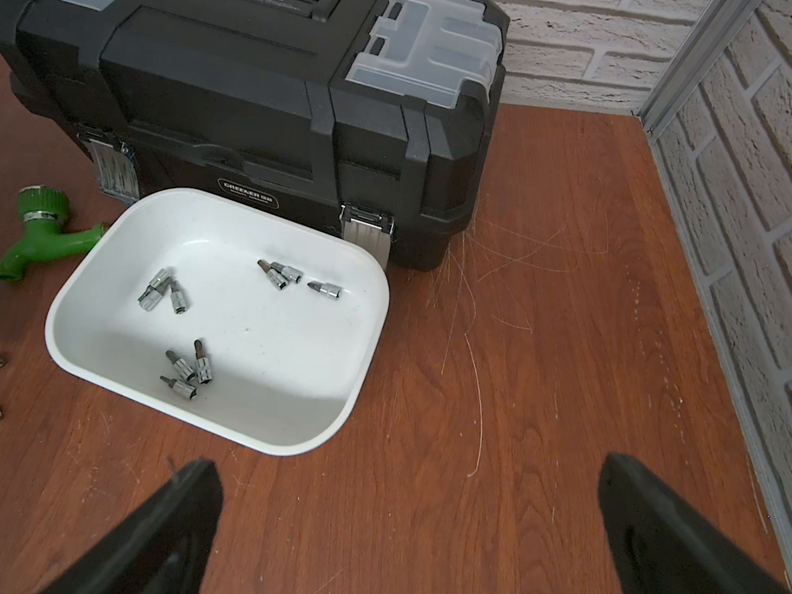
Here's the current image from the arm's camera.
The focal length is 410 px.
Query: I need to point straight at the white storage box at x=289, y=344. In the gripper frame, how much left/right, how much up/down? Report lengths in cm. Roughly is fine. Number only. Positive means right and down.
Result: [-11, 15]
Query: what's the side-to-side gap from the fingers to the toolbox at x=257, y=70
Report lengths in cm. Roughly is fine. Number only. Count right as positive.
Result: -11
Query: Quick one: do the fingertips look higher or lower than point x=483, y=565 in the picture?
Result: higher
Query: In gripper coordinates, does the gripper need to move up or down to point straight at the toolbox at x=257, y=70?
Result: up
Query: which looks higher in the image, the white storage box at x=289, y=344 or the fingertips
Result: the white storage box at x=289, y=344
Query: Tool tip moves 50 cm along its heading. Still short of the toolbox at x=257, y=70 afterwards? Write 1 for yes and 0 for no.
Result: 0
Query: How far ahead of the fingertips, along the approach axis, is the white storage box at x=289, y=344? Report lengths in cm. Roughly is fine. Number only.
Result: 23
